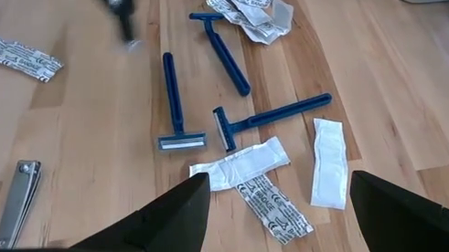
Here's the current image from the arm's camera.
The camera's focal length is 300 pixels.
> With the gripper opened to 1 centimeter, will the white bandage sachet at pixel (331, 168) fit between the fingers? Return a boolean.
false
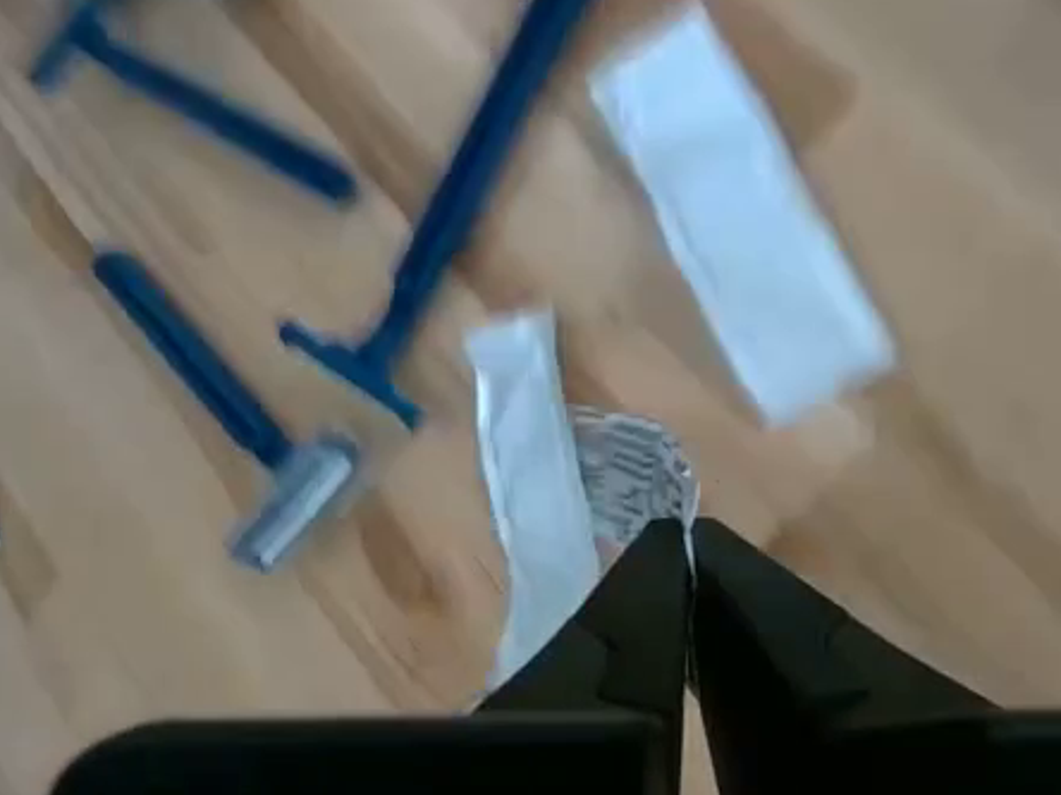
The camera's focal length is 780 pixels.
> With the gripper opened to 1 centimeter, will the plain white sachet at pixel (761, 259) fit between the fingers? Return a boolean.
false
